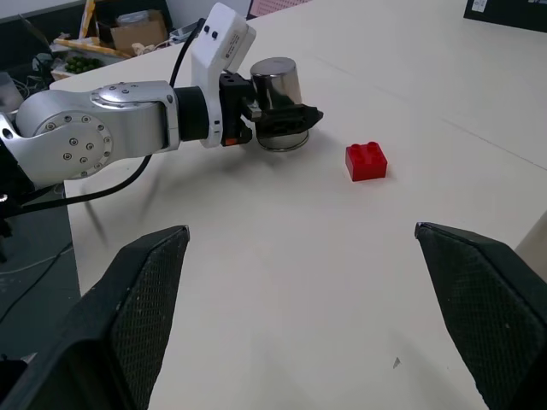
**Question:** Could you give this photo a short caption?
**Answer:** A robot arm reaches for a shiny metal cup on a white table, with a red toy brick nearby.

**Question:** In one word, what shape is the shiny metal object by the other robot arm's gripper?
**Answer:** Cylindrical

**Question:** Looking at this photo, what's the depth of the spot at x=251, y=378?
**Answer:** About 19.8 cm.

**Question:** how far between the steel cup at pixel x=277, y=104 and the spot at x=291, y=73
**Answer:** About 3.2 cm.

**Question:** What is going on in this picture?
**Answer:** Seen from between two dark gripper fingers, a white and grey robot arm has its gripper at a silvery cylindrical container on a white tabletop, with a small red brick beside it.

